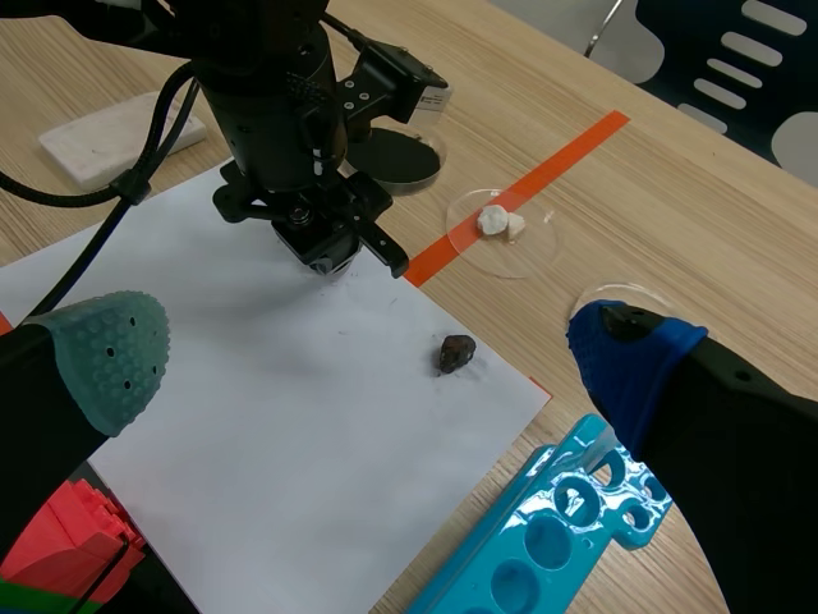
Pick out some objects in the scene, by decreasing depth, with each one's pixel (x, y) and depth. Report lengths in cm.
- black chair: [752, 67]; 93.4 cm
- clear petri dish: [405, 160]; 41.7 cm
- clear petri dish: [537, 248]; 38.6 cm
- white rock: [515, 223]; 38.0 cm
- white rock: [492, 220]; 37.7 cm
- clear petri dish: [634, 294]; 37.4 cm
- dark brown rock: [456, 351]; 30.3 cm
- white paper sheet: [300, 443]; 27.8 cm
- red plastic part: [70, 541]; 20.2 cm

